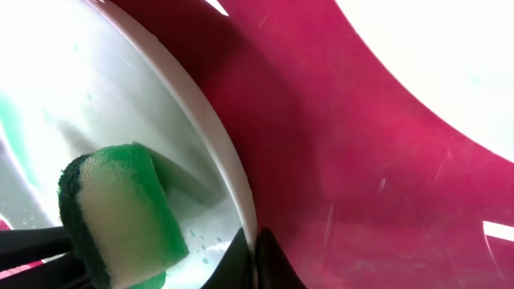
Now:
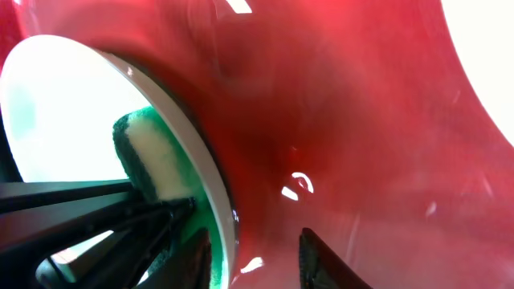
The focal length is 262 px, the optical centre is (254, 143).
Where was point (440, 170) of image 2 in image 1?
[358, 122]
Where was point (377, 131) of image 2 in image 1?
[292, 87]
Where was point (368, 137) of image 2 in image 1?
[284, 96]
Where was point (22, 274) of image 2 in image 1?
out of view
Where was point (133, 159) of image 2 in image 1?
moved
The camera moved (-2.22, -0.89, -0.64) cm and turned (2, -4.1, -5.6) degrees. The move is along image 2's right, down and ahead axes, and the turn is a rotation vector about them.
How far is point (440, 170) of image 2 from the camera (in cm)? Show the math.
Match in image 1: (358, 122)
Lens distortion: small
Without the rotation = (358, 122) rotated by (-2, 4.1, 5.6) degrees = (381, 142)
Shift in x = 381 - 440 = -59 px
Pixels from centre = 381 - 254 = 127 px
Depth = (focal length * move right - pixels from centre * move ahead) / shift = (262 * (-2.22) - 127 * (-0.64)) / (-59) = (-581.64 - (-81.28)) / (-59) = -500.36 / (-59) = 8.5 cm
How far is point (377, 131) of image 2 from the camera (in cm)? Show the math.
Match in image 1: (292, 87)
Lens distortion: small
Without the rotation = (292, 87) rotated by (-2, 4.1, 5.6) degrees = (316, 101)
Shift in x = 316 - 377 = -61 px
Pixels from centre = 316 - 254 = 62 px
Depth = (focal length * move right - pixels from centre * move ahead) / shift = (262 * (-2.22) - 62 * (-0.64)) / (-61) = (-581.64 - (-39.68)) / (-61) = -541.96 / (-61) = 8.9 cm
